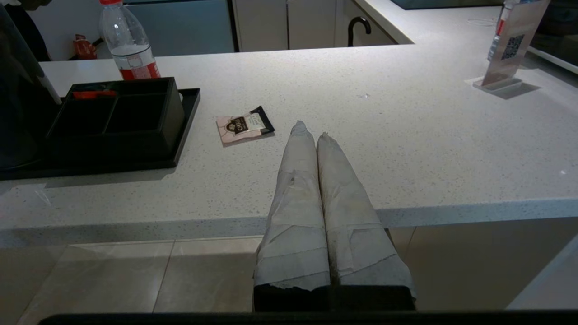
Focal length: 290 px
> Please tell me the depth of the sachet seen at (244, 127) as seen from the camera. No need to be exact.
512 millimetres.
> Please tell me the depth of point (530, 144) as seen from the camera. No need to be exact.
463 millimetres.
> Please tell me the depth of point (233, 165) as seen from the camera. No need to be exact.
441 millimetres.
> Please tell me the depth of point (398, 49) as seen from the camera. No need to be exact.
803 millimetres.
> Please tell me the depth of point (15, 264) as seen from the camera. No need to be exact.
1242 millimetres.
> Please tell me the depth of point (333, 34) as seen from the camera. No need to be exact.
2078 millimetres.
